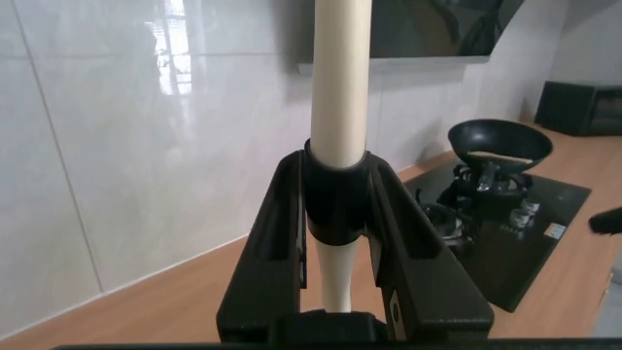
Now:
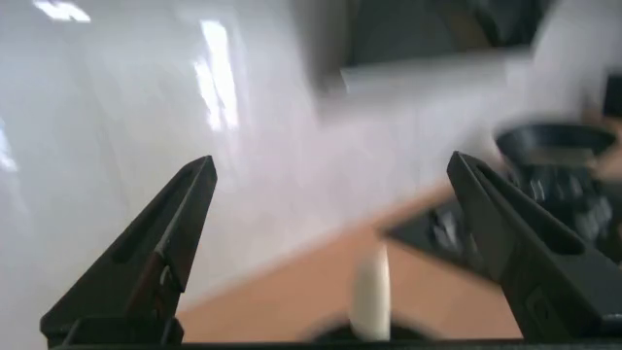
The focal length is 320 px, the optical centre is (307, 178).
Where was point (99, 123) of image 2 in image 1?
[24, 75]
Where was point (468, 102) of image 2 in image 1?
[427, 97]
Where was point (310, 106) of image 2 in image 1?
[273, 83]
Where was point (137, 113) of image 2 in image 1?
[75, 68]
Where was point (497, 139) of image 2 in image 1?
[449, 135]
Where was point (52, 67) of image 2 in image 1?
out of view
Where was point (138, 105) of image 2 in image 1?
[76, 59]
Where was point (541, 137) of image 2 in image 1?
[488, 137]
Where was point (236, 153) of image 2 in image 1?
[190, 125]
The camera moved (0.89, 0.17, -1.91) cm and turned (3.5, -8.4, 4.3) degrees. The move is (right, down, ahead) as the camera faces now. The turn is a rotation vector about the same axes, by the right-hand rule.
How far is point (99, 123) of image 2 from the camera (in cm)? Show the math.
Same point in image 1: (24, 75)
Lens distortion: small
With the camera's turn undone = (24, 75) rotated by (-3.5, 8.4, -4.3) degrees = (97, 123)
Shift in x = 97 − 99 = -2 px, too small to triangulate
Depth by eye ≈ 50.1 cm
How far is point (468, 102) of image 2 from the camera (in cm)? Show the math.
Same point in image 1: (427, 97)
Lens distortion: small
With the camera's turn undone = (427, 97) rotated by (-3.5, 8.4, -4.3) degrees = (475, 102)
Shift in x = 475 − 468 = 7 px, too small to triangulate
Depth by eye ≈ 108.7 cm
